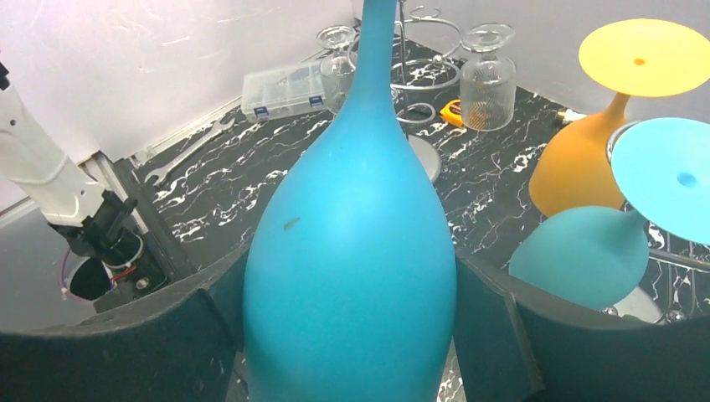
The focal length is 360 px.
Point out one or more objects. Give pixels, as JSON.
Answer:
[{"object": "yellow glass", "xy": [587, 159]}]

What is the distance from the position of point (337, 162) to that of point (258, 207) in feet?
1.89

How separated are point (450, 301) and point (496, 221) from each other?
496 millimetres

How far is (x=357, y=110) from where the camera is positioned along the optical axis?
3.98 inches

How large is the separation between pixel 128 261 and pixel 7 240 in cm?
31.6

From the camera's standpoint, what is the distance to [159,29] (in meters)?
0.74

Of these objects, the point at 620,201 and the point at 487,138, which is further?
the point at 487,138

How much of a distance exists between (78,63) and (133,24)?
0.13 meters

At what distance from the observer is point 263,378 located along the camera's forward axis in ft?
0.35

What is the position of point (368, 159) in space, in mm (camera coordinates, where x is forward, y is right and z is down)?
(98, 4, -12)

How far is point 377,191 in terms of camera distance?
96 mm

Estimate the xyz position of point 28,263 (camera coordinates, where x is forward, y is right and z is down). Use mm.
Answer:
(643, -585, 105)

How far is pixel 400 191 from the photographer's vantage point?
0.10m

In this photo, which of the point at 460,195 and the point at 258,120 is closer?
the point at 460,195

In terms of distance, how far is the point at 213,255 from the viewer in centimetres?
59.9

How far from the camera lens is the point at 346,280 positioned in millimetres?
92

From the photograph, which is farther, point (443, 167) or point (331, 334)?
point (443, 167)

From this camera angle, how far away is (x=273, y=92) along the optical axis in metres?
0.79
